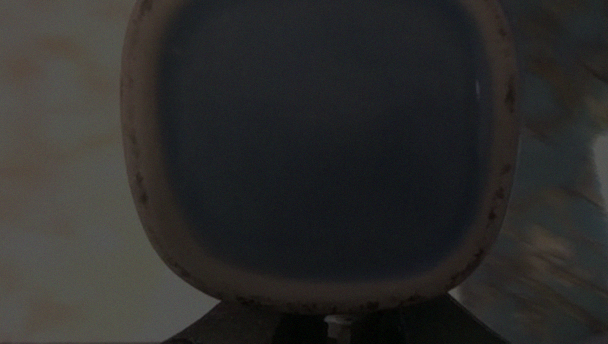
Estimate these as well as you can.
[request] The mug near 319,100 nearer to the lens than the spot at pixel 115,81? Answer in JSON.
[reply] {"answer": true}
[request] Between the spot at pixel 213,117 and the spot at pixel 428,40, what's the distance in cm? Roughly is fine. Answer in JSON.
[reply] {"answer_cm": 3}
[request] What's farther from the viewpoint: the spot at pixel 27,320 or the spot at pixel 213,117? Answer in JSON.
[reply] {"answer": "spot at pixel 27,320"}
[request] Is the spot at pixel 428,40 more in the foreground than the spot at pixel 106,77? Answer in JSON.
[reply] {"answer": true}
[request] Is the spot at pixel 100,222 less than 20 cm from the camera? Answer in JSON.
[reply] {"answer": false}
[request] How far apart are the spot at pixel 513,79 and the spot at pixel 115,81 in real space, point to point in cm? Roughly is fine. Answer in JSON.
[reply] {"answer_cm": 28}
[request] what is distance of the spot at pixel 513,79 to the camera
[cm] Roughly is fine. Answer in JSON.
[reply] {"answer_cm": 7}
